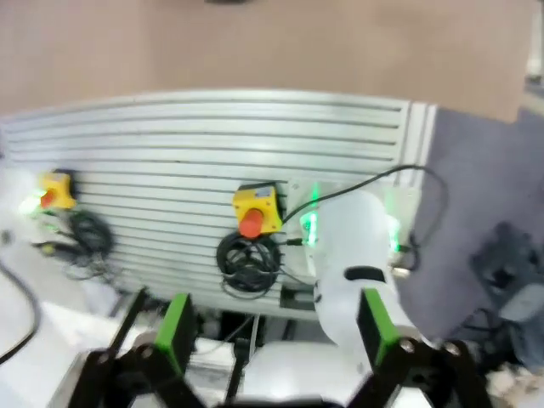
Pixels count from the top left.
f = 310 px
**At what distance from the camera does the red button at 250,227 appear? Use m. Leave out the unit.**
0.504

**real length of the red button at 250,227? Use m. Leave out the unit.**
0.050

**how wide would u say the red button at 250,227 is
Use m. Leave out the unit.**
0.033

